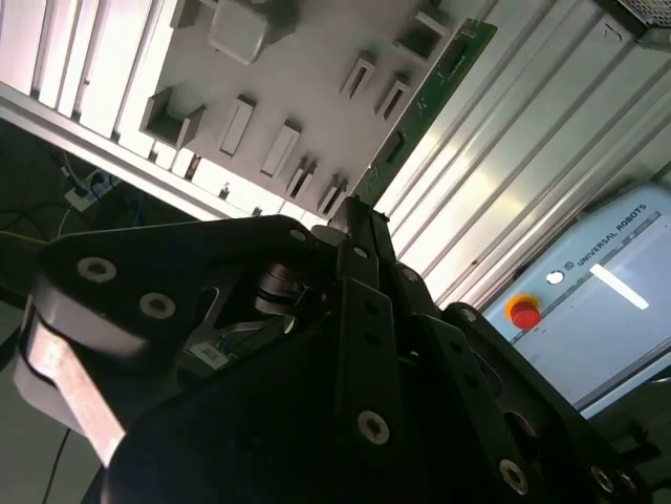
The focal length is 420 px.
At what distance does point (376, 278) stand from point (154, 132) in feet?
1.045

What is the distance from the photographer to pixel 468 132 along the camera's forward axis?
1.288ft

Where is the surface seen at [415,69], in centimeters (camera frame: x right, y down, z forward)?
(7.1, -15.5, 35.8)

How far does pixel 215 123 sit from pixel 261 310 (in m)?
0.326

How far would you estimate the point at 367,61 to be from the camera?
33.6 cm

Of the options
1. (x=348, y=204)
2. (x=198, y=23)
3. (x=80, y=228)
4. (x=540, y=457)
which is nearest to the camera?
(x=540, y=457)

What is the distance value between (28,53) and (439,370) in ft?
1.523

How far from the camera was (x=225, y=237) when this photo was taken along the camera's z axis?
10.1 cm

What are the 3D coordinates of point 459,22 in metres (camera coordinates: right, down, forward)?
(0.105, -0.188, 0.343)

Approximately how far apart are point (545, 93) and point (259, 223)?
357mm

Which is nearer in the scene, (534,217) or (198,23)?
(198,23)

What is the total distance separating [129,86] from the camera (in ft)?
1.270

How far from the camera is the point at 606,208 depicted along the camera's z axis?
0.393 m

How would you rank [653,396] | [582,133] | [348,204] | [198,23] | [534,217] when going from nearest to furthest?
[348,204] → [198,23] → [582,133] → [534,217] → [653,396]

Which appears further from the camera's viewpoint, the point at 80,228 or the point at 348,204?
the point at 80,228

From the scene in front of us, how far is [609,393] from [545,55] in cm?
42.9

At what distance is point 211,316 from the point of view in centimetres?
9.9

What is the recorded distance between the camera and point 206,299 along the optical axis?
98 millimetres

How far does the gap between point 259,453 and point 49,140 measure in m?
0.473

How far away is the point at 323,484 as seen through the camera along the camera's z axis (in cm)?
6.1

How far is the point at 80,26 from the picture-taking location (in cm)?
36.2

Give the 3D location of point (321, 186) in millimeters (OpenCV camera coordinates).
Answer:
(-13, -63, 422)
